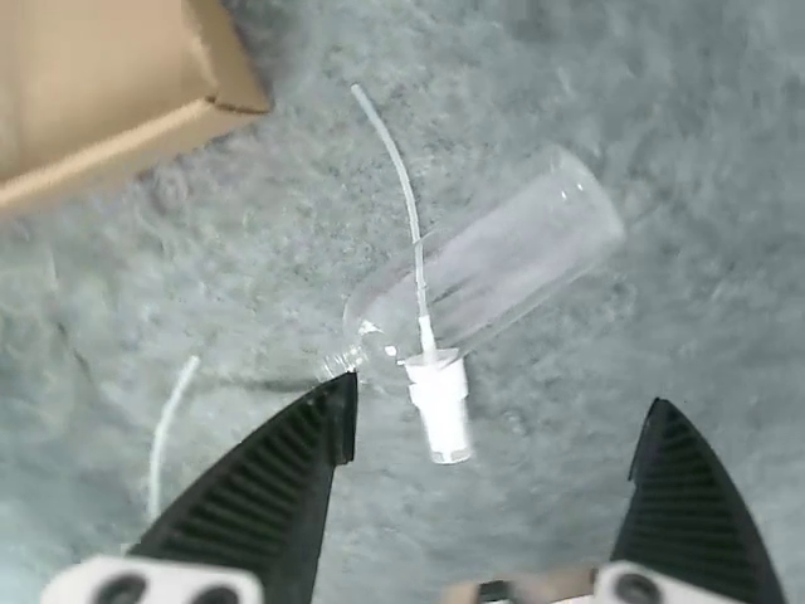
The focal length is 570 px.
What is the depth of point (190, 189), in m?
0.233
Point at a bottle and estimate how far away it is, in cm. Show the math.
Location: (496, 263)
Edge pixels: (403, 385), (568, 152)
Apparent span = √((568 - 403)² + (385 - 152)²) = 286 px
True span ≈ 11.6 cm
Depth = focal length × true span / apparent span = 570 × 11.6 / 286 = 23.1 cm
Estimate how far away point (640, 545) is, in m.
0.084
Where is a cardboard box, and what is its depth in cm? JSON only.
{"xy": [116, 87], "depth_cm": 22.6}
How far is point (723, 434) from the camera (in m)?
0.238
